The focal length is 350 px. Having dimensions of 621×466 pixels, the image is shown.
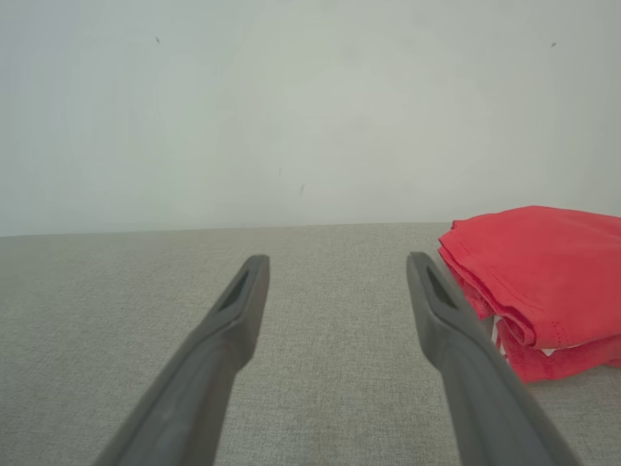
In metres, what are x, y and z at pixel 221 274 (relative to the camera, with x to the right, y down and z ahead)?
(-0.090, 0.043, 0.365)

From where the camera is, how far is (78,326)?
31.6 centimetres

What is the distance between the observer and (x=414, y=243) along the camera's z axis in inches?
15.14

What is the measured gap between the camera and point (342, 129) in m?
0.550

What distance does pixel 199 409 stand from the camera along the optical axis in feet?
0.212

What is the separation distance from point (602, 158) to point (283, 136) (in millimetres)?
501

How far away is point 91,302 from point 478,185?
54.0 cm

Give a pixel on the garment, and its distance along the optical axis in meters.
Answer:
[590, 292], 0.196 meters

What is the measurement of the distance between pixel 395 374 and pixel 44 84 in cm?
69.7

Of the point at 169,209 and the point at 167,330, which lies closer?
the point at 167,330

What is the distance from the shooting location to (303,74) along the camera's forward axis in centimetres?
52.9

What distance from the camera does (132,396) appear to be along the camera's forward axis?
24.1 centimetres

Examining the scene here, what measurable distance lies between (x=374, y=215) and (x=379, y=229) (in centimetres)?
17.1

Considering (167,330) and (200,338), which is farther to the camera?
(167,330)

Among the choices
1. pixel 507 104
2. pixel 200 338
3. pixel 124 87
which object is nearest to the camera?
pixel 200 338

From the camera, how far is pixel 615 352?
0.188m

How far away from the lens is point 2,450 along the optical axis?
8.67 inches

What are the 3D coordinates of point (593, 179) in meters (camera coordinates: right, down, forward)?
(0.451, -0.088, 0.507)
